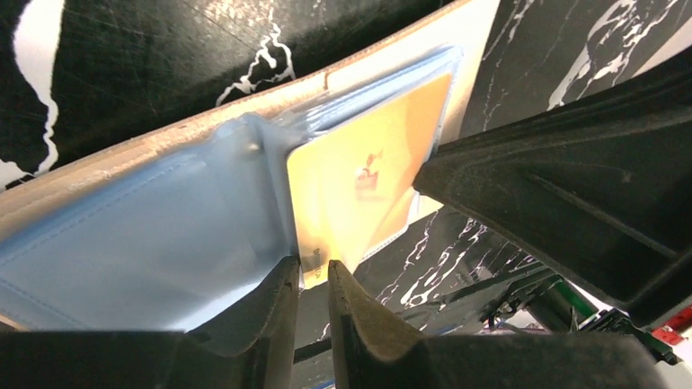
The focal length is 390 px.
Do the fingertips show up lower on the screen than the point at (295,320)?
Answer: no
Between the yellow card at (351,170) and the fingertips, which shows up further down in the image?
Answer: the fingertips
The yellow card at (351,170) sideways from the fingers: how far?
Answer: 0.013m to the right
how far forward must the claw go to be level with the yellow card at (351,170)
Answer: 0.009m
